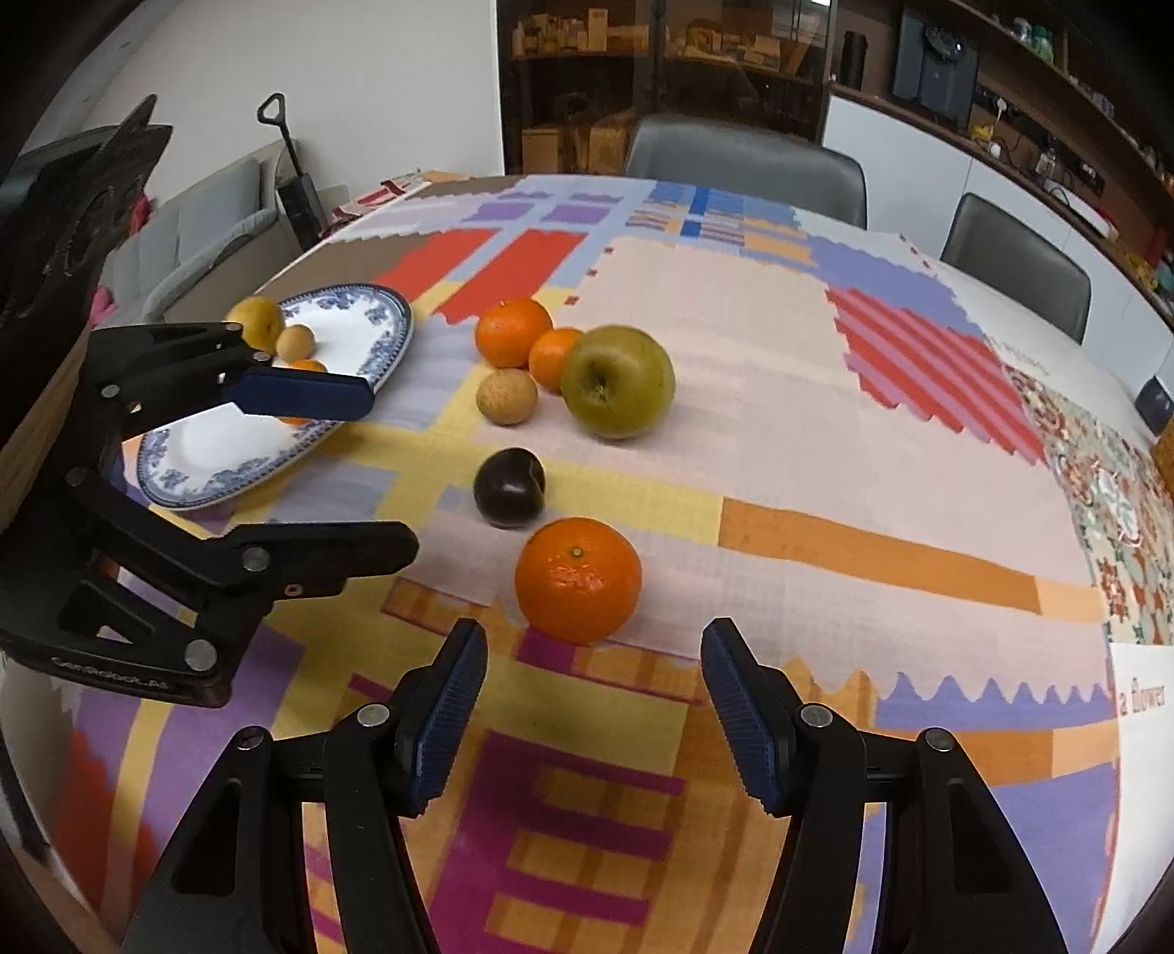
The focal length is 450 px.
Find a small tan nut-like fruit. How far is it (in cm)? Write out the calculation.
Position in the image: (507, 395)
Edges: (476, 397), (537, 397)
Span in the image = 537 - 476 = 61 px
Real span ≈ 2.8 cm
Distance from the camera = focal length * real span / span in the image = 450 * 2.8 / 61 = 20.7 cm
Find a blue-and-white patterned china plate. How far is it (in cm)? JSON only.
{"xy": [205, 459], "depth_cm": 19.3}
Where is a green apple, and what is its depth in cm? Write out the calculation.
Position in the image: (617, 376)
Edges: (586, 428), (648, 334)
Span in the image = sqrt((648 - 586)^2 + (428 - 334)^2) = 113 px
Real span ≈ 4.7 cm
Distance from the camera = focal length * real span / span in the image = 450 * 4.7 / 113 = 18.7 cm
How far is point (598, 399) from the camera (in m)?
0.180
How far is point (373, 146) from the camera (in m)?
1.203
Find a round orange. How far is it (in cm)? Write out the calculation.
Position in the image: (577, 574)
Edges: (517, 563), (638, 596)
Span in the image = sqrt((638 - 517)^2 + (596 - 563)^2) = 125 px
Real span ≈ 3.8 cm
Distance from the camera = focal length * real span / span in the image = 450 * 3.8 / 125 = 13.7 cm
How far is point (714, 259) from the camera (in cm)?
33.4
